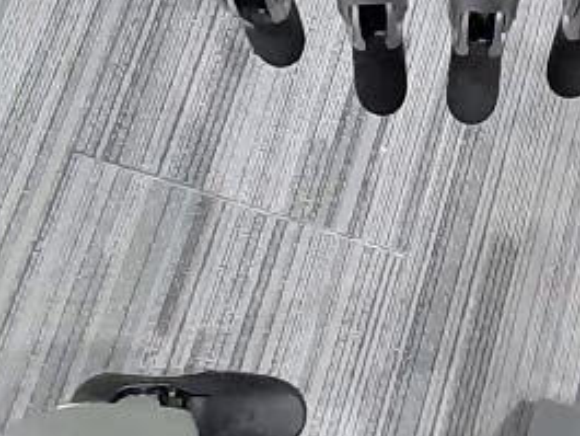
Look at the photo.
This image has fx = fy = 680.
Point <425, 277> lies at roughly 642 mm from the camera.
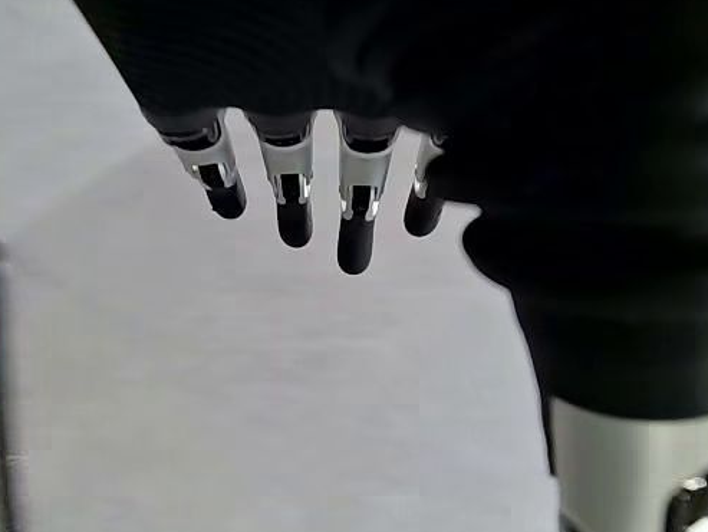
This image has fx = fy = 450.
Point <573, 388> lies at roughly 72 mm from the camera.
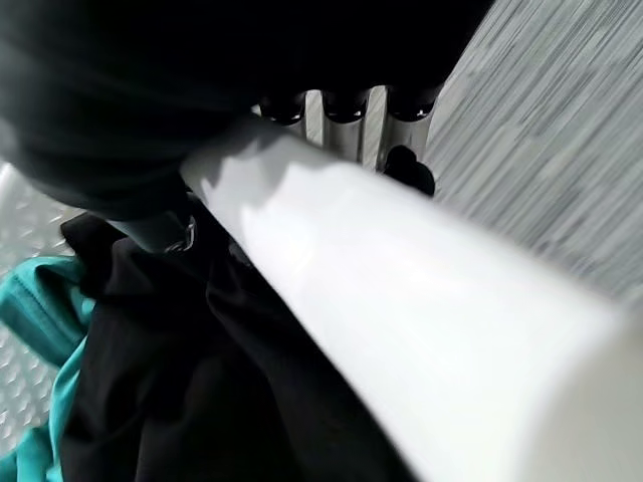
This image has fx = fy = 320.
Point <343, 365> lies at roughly 67 mm from the camera.
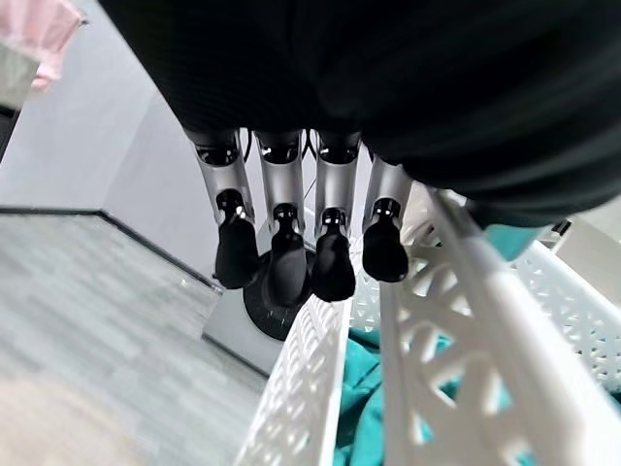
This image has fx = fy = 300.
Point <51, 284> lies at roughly 1068 mm from the camera.
